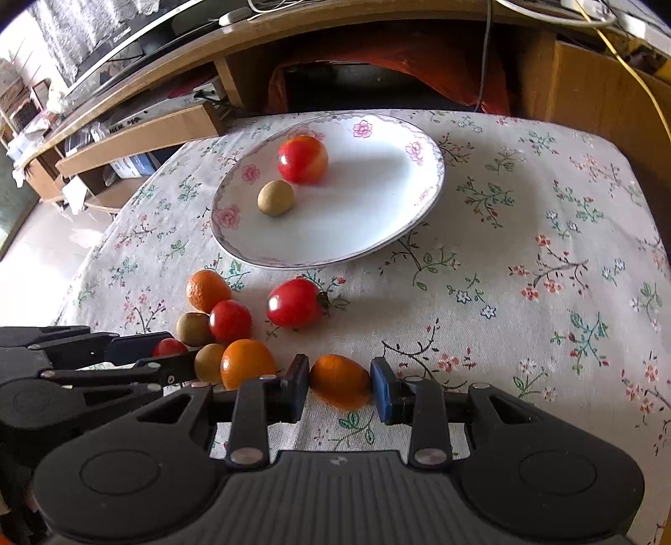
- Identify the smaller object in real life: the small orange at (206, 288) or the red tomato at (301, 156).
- the small orange
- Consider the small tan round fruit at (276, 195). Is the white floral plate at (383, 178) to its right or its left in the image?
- right
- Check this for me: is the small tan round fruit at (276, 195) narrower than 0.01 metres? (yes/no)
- no
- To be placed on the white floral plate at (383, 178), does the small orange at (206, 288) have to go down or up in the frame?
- up
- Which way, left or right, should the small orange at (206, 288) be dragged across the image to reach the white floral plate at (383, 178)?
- right
